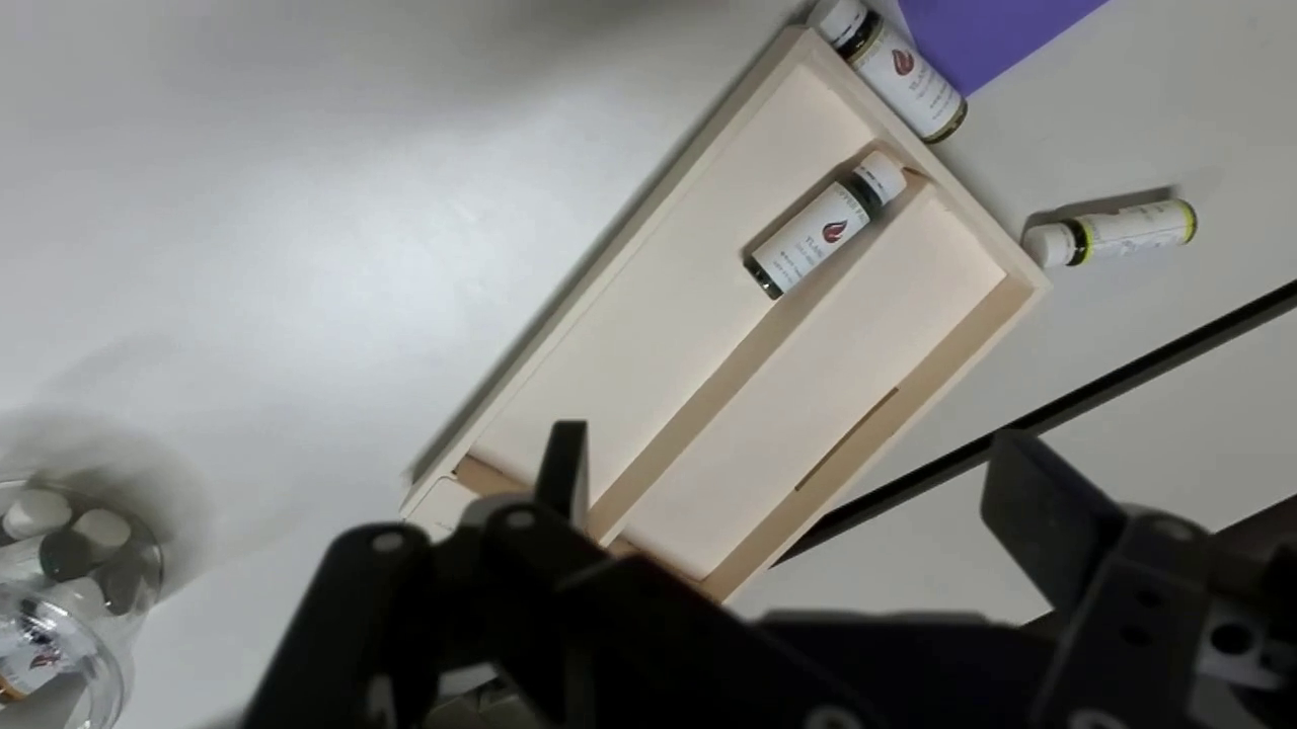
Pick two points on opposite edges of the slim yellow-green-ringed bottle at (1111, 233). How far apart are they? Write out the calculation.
Real span ≈ 8.3 cm
Opposite edges: (1027, 250), (1195, 217)
Span in pixels = √((1195 − 1027)² + (250 − 217)²) = 171 px
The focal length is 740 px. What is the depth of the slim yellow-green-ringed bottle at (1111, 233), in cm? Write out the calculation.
Distance = focal length × real span / span in pixels = 740 × 8.3 / 171 = 35.9 cm
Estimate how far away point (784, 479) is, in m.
0.418
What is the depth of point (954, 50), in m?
0.328
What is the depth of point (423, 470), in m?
0.379
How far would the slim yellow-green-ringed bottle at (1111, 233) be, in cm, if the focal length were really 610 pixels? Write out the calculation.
Distance = focal length × real span / span in pixels = 610 × 8.3 / 171 = 29.6 cm
